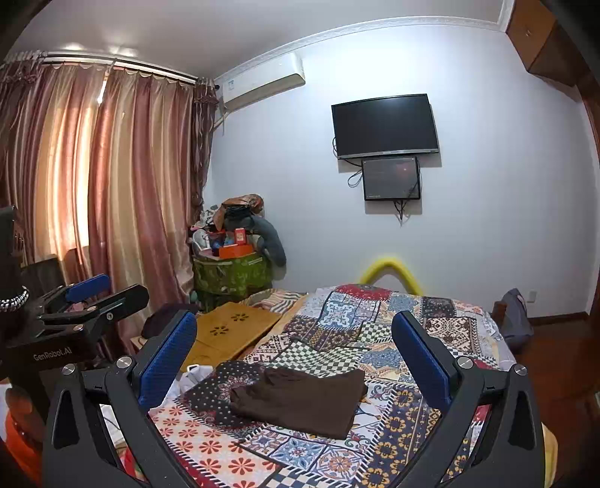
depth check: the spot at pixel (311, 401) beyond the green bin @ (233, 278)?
no
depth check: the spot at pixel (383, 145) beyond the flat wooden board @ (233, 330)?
yes
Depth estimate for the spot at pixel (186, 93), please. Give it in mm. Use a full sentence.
The distance between the lens and the spot at pixel (186, 93) is 1799 mm.
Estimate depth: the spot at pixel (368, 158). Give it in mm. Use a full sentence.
Measured from the camera, the spot at pixel (368, 158) is 1452 mm away.
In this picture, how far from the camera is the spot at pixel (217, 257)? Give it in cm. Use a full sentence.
The estimated depth of the spot at pixel (217, 257) from the camera is 173.8 cm.
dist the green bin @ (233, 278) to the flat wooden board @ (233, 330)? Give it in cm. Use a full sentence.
The straight-line distance between the green bin @ (233, 278) and the flat wooden board @ (233, 330) is 85.0 cm.
